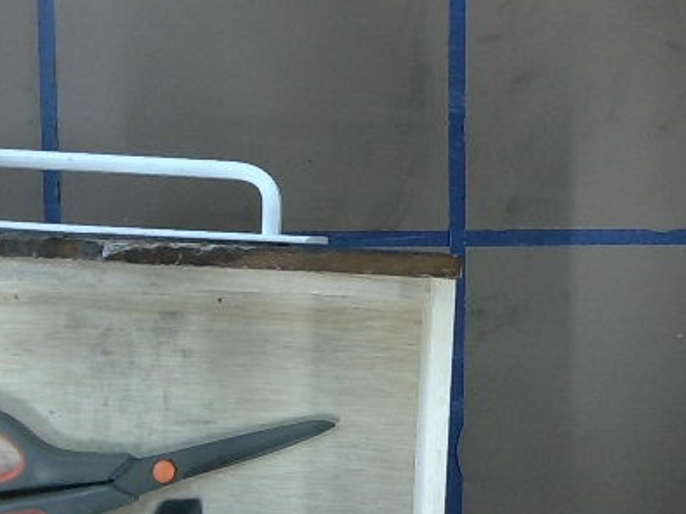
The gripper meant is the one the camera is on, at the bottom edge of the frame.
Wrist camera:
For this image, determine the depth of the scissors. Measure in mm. Roughly 372 millimetres.
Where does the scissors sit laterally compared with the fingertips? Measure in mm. Should be 177 millimetres left.
